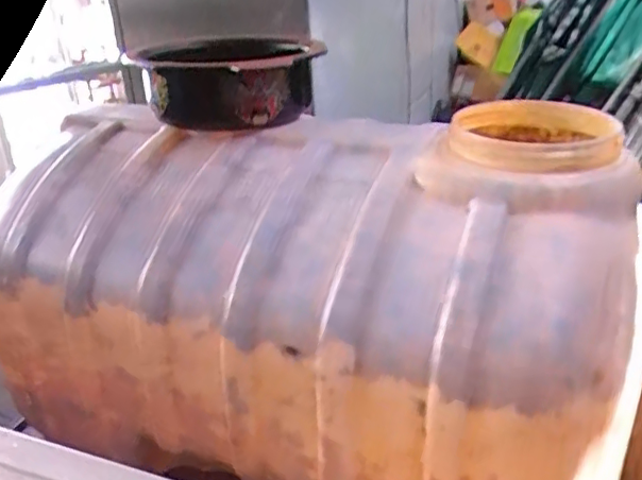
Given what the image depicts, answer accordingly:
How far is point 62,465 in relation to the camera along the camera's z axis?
0.45 m

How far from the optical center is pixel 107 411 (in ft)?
3.37

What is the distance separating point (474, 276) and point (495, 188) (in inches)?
5.70

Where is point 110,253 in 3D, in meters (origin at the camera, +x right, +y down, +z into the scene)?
(-0.342, 0.022, 0.972)

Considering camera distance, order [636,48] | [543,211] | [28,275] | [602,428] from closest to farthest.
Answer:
1. [602,428]
2. [543,211]
3. [28,275]
4. [636,48]

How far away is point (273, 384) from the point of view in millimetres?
830

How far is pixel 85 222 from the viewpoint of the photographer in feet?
3.40

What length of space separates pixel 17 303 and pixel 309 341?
1.767 feet

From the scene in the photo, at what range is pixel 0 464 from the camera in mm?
448

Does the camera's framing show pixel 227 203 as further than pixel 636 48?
No

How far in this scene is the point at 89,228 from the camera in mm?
1024

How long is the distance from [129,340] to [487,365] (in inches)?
21.26

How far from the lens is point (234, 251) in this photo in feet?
2.94

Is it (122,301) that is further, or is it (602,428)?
(122,301)

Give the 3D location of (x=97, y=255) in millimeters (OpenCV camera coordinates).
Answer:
(-368, 25, 984)

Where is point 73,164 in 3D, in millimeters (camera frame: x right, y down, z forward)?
(-455, -140, 1103)

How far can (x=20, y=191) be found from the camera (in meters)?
1.10

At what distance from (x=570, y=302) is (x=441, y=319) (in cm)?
15.5

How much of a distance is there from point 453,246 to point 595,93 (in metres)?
1.67

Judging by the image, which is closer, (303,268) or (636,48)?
(303,268)

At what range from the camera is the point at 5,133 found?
98.72 inches

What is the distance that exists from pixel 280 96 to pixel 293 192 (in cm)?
23.9

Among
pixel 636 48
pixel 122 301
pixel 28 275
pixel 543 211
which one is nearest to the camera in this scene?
pixel 543 211
